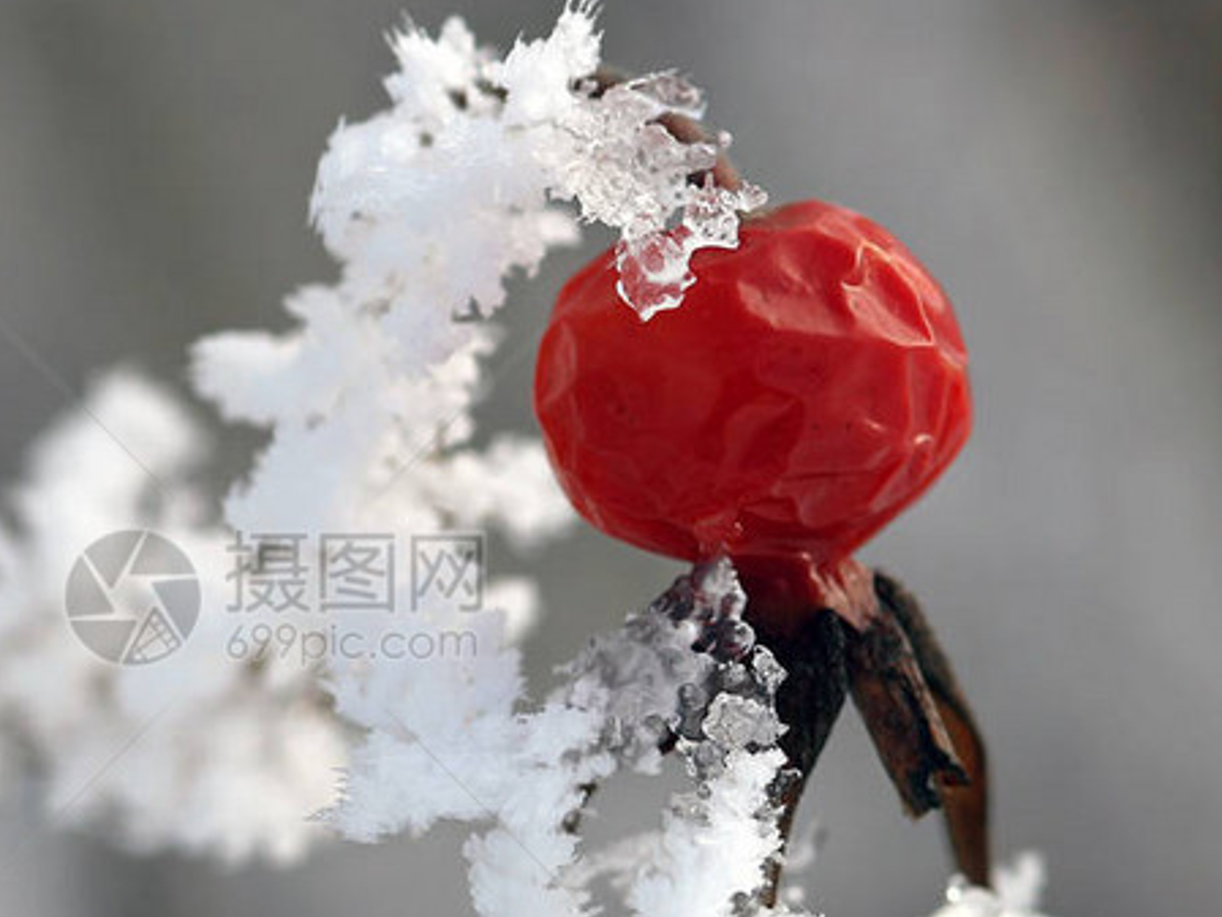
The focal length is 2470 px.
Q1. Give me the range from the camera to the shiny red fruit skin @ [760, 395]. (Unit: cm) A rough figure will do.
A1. roughly 7 cm

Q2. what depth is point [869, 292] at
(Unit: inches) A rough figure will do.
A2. roughly 3 in

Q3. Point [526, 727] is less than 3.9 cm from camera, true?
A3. no

